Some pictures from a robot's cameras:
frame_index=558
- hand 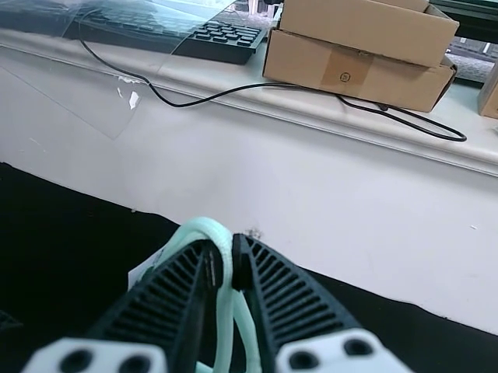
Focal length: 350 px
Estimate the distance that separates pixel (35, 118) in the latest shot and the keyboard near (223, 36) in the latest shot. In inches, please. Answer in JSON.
{"value_in": 13.8}
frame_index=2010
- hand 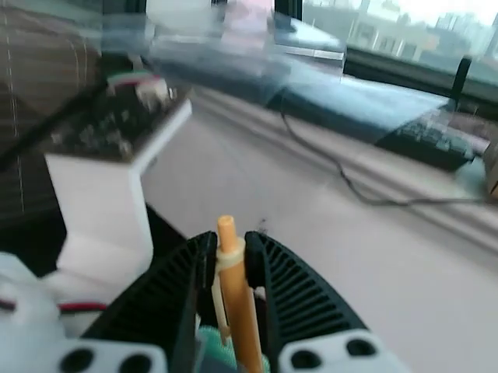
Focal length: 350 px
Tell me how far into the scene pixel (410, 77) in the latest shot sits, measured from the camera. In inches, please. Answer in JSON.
{"value_in": 26.2}
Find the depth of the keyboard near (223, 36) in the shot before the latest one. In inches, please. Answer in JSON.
{"value_in": 17.6}
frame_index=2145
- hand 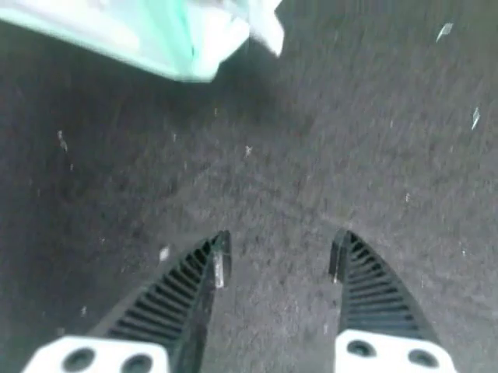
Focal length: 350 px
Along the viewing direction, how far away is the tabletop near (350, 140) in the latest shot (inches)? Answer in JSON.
{"value_in": 7.5}
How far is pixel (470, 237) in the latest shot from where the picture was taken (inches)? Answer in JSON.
{"value_in": 7.8}
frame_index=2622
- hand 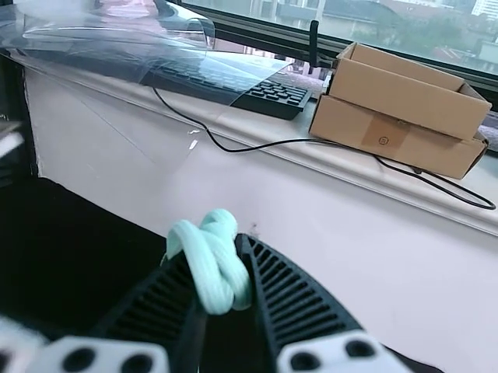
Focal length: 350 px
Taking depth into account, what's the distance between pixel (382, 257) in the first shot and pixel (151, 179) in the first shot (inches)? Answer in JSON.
{"value_in": 14.2}
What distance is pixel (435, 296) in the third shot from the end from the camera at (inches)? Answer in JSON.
{"value_in": 14.5}
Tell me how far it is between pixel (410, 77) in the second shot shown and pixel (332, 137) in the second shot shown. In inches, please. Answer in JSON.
{"value_in": 14.7}
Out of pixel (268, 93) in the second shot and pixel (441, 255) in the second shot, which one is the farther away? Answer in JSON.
{"value": "pixel (268, 93) in the second shot"}
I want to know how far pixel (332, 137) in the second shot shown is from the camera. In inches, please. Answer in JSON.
{"value_in": 15.4}
